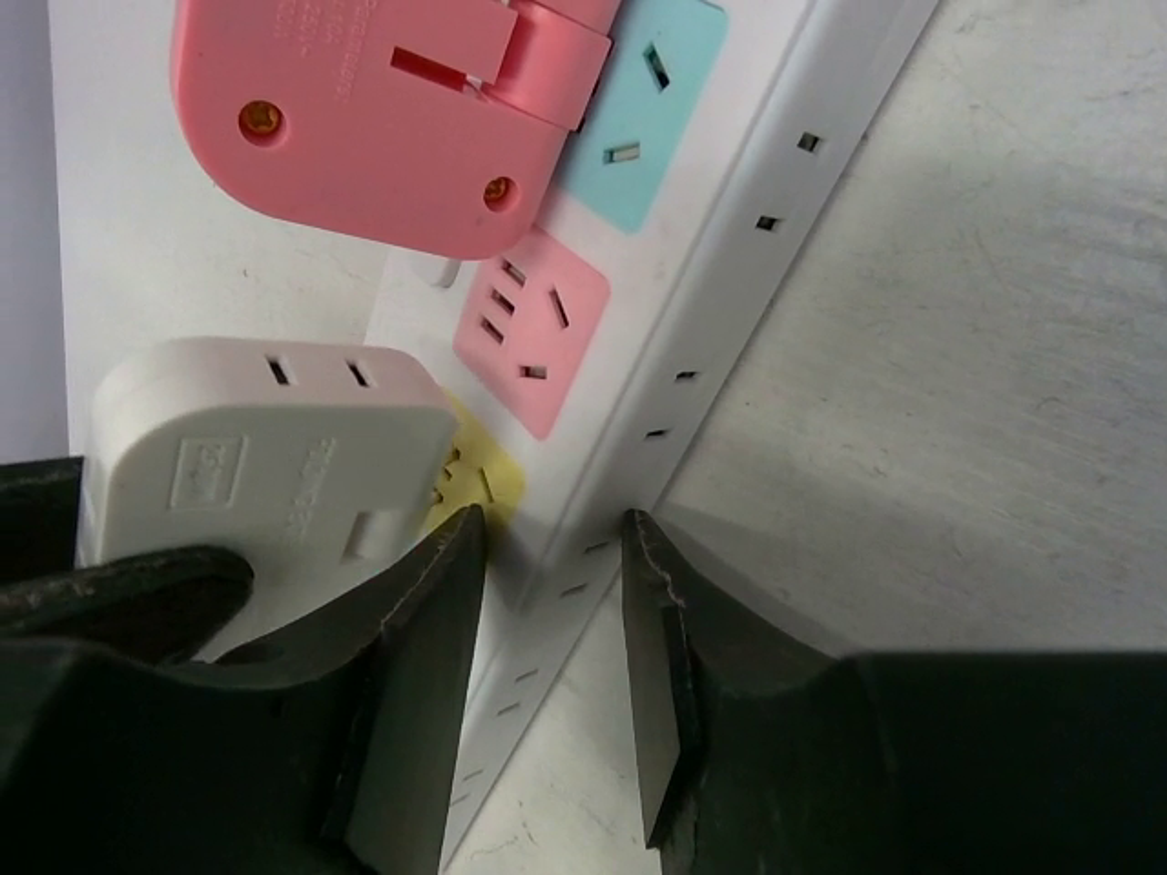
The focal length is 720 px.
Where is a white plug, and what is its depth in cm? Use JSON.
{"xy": [294, 456], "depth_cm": 11.0}
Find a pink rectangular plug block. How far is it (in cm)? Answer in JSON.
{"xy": [537, 301], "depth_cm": 13.3}
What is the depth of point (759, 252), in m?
0.118
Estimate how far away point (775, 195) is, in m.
0.111
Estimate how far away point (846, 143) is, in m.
0.114
